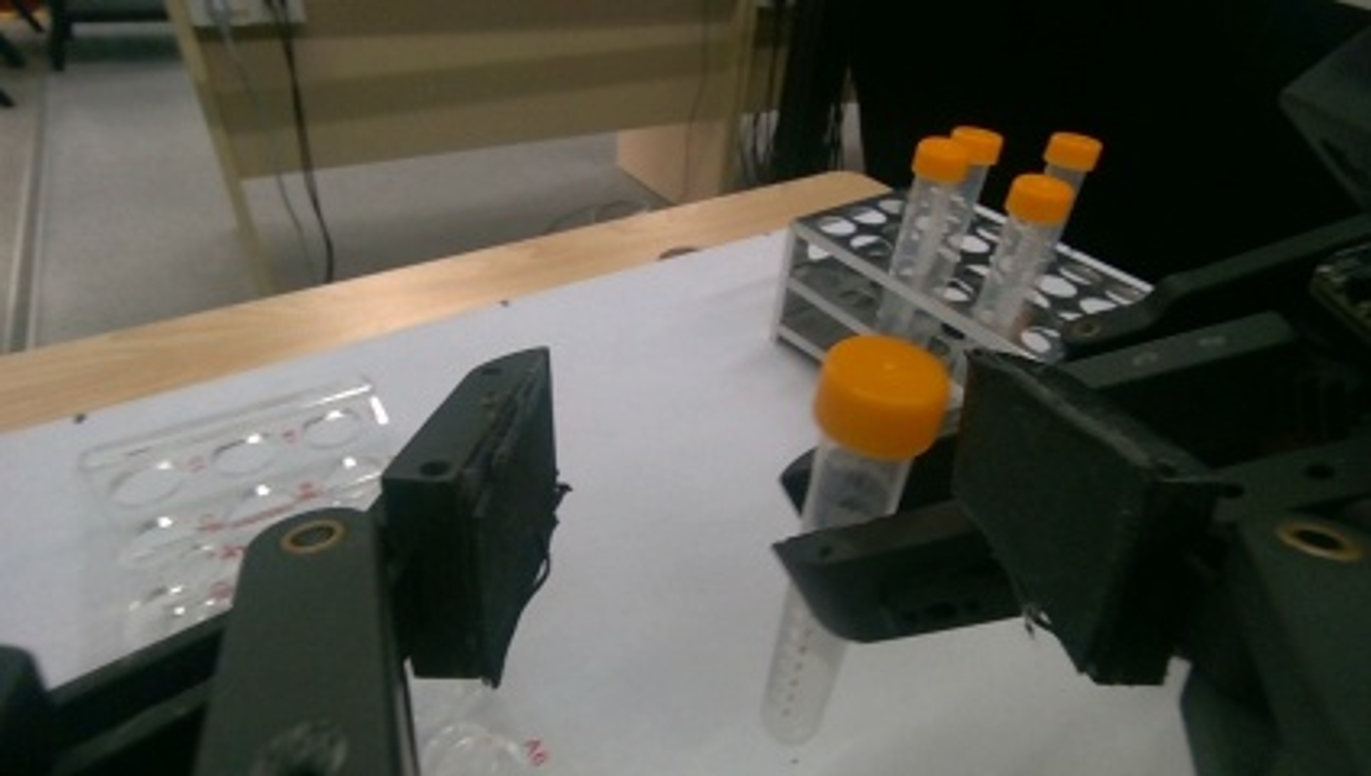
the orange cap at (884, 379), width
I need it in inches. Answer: 0.8 in.
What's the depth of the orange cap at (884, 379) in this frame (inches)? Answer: 4.5 in.
